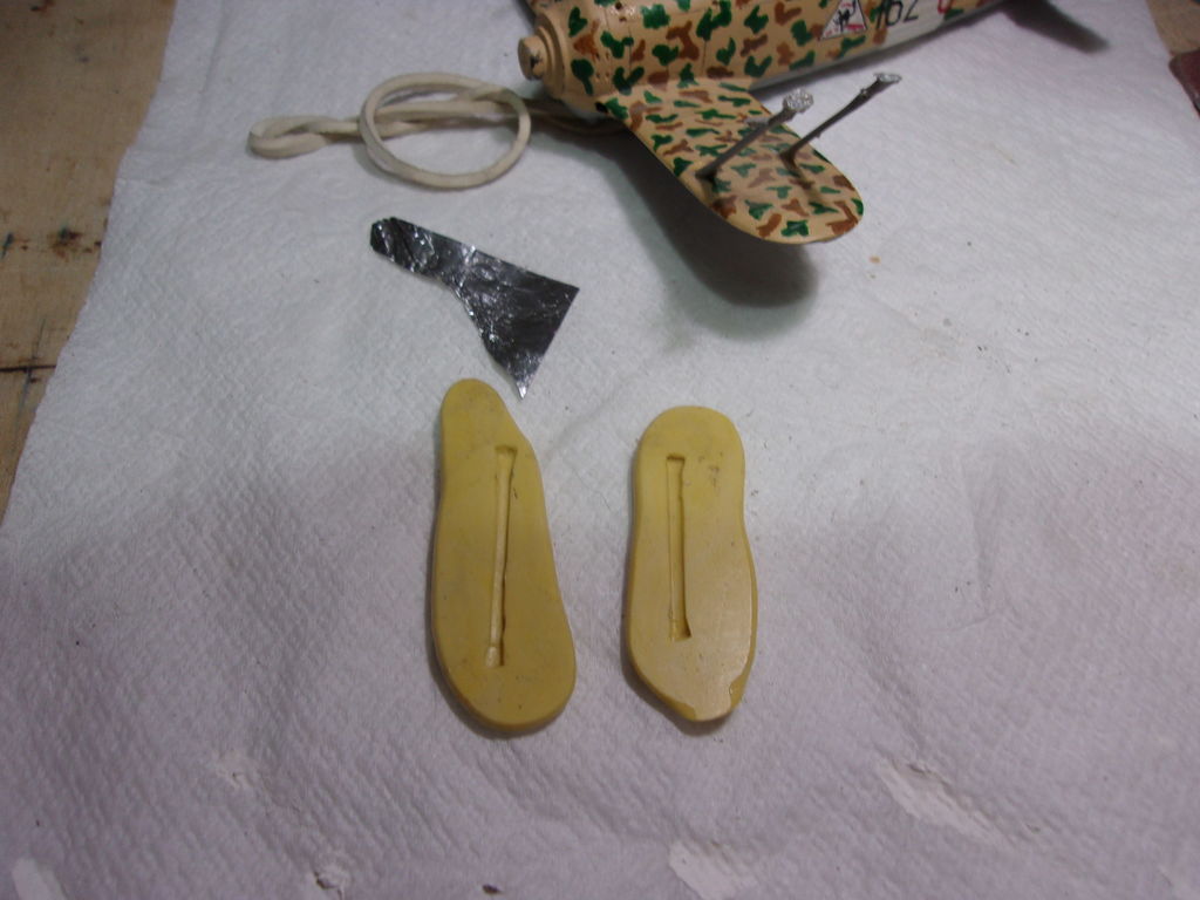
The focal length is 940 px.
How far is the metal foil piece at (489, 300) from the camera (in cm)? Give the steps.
Opposite edges: (370, 229), (560, 328)
True span ≈ 4.1 cm
Span in pixels = √((560 - 370)² + (328 - 229)²) = 214 px
Depth = focal length × true span / span in pixels = 940 × 4.1 / 214 = 18.0 cm
